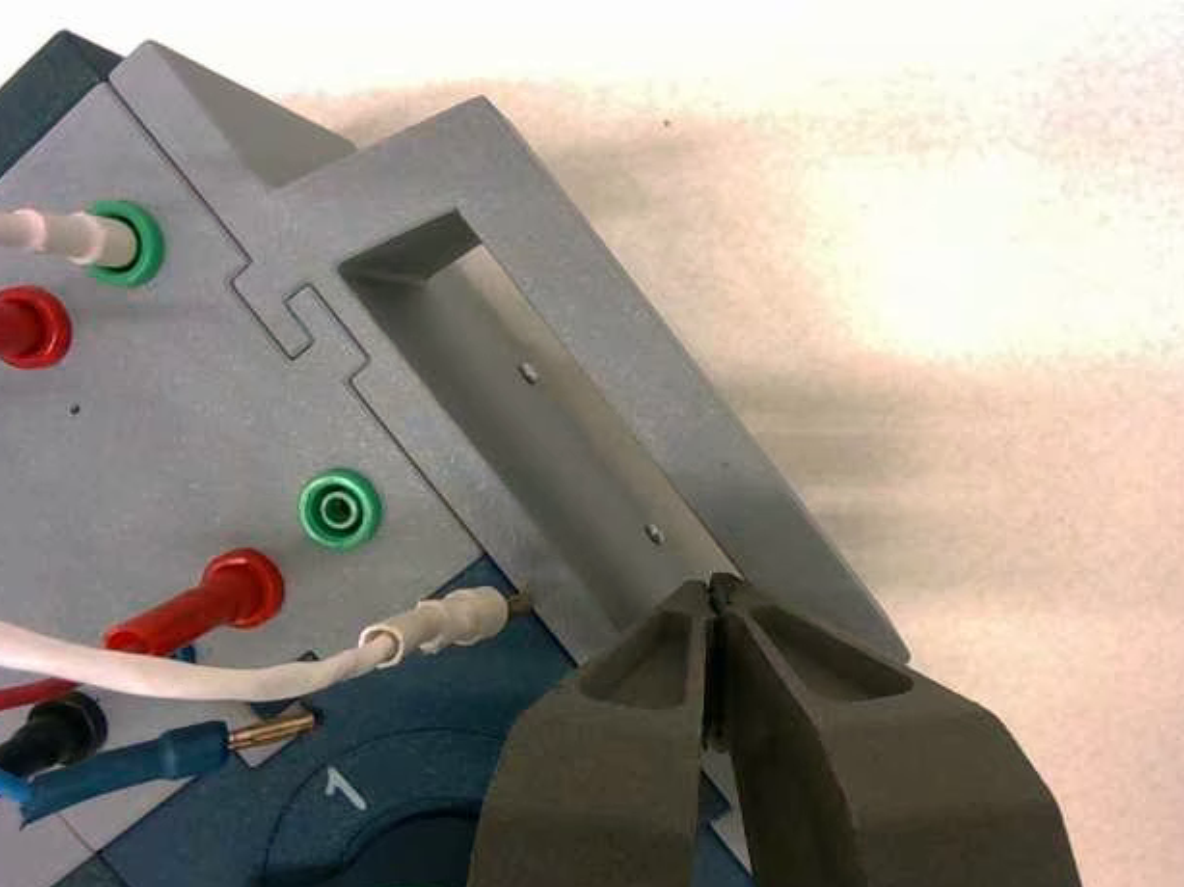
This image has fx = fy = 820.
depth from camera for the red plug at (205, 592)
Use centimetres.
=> 13.4 cm
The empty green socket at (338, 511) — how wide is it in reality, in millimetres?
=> 14 mm
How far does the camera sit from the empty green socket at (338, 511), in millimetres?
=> 139 mm
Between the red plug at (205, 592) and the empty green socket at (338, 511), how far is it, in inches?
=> 1.0 in
